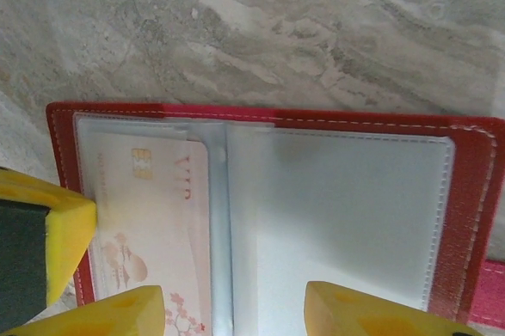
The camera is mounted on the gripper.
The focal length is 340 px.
1. From the wrist camera, does the red card holder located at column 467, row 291 show up left or right of the gripper?
right
